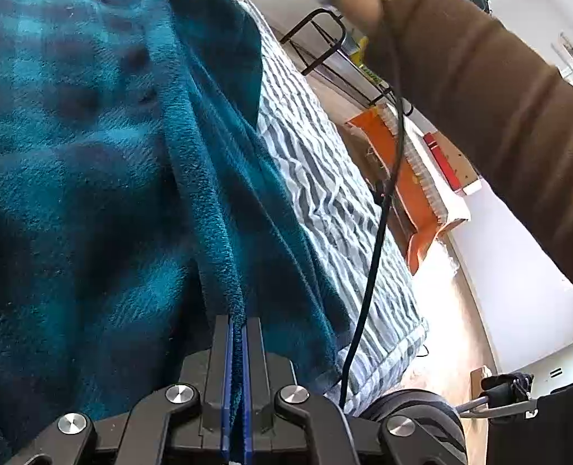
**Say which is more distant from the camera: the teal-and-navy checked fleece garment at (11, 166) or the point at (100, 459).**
I think the teal-and-navy checked fleece garment at (11, 166).

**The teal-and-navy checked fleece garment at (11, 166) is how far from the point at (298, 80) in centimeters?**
That's roughly 48.6 centimeters.

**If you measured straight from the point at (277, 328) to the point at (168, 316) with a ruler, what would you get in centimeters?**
My estimate is 6.1 centimeters.

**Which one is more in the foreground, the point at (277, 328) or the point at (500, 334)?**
Looks like the point at (277, 328).

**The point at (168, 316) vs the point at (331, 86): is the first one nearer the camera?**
yes

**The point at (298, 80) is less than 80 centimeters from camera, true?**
yes

